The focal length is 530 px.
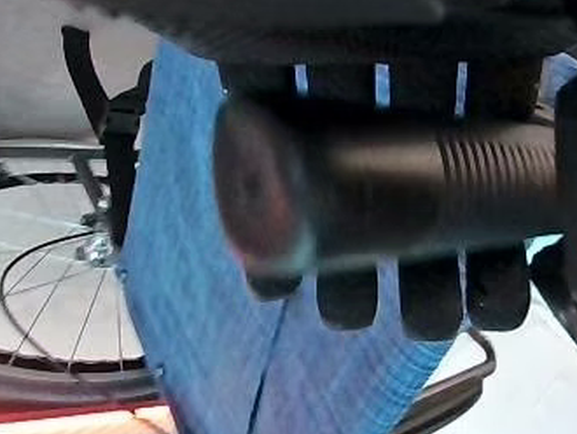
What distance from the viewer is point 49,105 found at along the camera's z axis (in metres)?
0.899

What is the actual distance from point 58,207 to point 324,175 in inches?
39.19

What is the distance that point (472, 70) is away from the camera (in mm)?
96

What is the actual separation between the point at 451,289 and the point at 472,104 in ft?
0.143

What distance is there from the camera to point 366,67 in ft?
0.296

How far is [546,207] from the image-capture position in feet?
0.301

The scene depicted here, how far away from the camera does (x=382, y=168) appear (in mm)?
89

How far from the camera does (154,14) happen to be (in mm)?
66

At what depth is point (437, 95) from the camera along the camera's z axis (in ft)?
0.313

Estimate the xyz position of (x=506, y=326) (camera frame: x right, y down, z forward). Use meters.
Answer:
(0.052, 0.026, 0.118)

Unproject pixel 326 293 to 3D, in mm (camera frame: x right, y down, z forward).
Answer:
(9, 19, 131)

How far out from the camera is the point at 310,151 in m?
0.087

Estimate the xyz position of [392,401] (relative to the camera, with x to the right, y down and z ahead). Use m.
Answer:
(0.040, 0.072, 0.200)

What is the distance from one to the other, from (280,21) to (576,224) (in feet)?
0.157

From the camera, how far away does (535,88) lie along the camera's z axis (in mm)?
97

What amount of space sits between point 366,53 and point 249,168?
2.9 centimetres

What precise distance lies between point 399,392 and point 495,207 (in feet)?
0.404

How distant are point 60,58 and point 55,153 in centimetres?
15.3
